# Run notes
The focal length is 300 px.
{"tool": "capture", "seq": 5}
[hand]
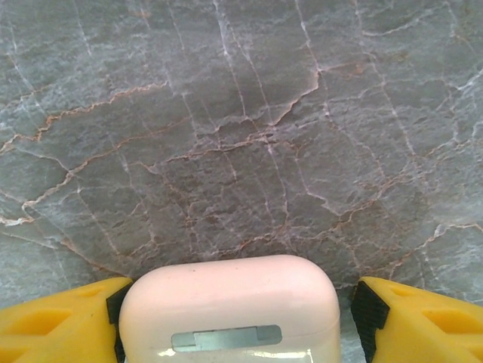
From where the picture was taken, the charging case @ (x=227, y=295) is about 73 millimeters away.
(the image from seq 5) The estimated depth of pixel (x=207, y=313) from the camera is 72 millimeters.
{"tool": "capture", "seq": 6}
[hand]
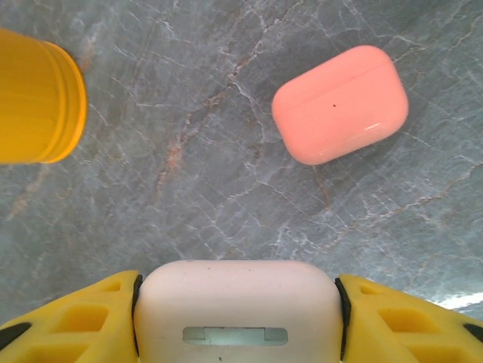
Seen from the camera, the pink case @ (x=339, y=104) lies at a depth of 135 millimeters.
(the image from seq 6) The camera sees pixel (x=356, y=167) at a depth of 155 millimeters.
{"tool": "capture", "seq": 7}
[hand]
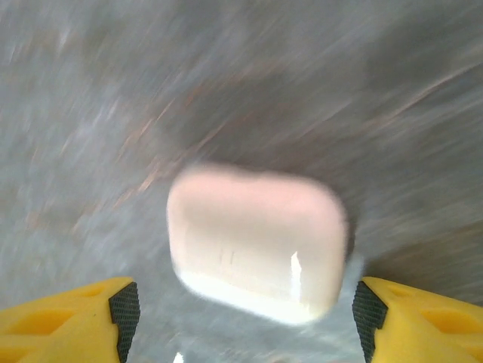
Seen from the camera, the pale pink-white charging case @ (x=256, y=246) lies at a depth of 91 millimeters.
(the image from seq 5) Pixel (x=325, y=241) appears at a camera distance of 89 millimeters.
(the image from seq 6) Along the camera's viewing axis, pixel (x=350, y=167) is 156 millimeters out.
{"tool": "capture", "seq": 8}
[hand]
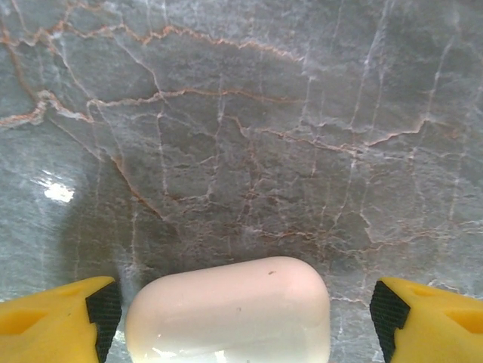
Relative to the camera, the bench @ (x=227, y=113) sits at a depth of 82 millimeters.
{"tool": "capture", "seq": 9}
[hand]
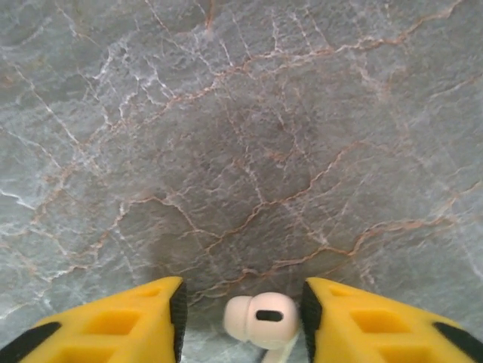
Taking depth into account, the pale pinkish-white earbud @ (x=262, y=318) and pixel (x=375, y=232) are 42 millimeters apart.
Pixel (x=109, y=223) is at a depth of 95 millimeters.
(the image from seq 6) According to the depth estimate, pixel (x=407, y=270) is 151 millimeters from the camera.
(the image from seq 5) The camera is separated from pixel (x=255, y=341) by 73 millimeters.
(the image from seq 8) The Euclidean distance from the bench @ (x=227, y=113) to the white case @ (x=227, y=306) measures 53 millimeters.
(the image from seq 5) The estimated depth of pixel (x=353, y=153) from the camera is 84 millimeters.
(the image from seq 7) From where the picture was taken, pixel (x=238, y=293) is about 98 millimeters away.
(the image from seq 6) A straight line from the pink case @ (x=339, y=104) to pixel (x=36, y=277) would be 282 millimeters long.
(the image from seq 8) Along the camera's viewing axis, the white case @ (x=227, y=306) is 81 millimeters out.
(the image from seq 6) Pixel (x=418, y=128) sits 143 millimeters from the camera.
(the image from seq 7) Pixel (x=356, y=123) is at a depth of 80 millimeters.
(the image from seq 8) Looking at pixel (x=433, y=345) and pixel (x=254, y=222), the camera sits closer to pixel (x=433, y=345).
